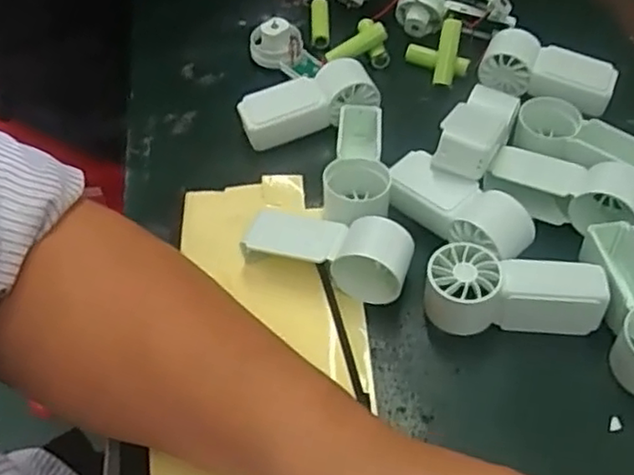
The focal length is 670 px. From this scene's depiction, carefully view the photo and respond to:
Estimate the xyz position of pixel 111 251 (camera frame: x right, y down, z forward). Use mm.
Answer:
(-95, 6, 318)

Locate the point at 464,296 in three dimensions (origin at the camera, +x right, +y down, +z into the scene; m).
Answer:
(0.076, 0.030, 0.344)

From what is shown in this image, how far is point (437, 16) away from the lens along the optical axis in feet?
1.709

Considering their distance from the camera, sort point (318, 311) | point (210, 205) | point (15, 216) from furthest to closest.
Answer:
point (210, 205)
point (318, 311)
point (15, 216)

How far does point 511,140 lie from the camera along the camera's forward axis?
42.5 centimetres

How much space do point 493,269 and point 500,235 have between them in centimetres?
4.3

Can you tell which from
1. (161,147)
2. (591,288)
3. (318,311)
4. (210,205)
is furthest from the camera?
(161,147)

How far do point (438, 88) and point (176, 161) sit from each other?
197 millimetres

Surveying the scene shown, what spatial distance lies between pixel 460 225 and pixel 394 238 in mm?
39

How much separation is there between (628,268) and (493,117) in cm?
12.4

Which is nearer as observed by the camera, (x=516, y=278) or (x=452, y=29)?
(x=516, y=278)

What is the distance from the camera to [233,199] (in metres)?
0.429

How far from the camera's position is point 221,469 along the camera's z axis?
11.01 inches

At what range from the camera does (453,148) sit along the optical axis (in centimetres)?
38.7

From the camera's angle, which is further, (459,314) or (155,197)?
(155,197)

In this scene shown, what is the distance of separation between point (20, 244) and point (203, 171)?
177 millimetres

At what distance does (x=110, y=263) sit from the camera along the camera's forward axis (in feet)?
1.027

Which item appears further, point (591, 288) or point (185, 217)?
point (185, 217)

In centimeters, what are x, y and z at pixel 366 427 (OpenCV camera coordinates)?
(1.8, 6.9, 24.8)

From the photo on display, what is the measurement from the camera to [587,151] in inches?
15.69

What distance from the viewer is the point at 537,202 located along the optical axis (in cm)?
39.7

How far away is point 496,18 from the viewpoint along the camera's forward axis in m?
0.505

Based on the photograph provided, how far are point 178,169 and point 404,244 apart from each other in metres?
0.177
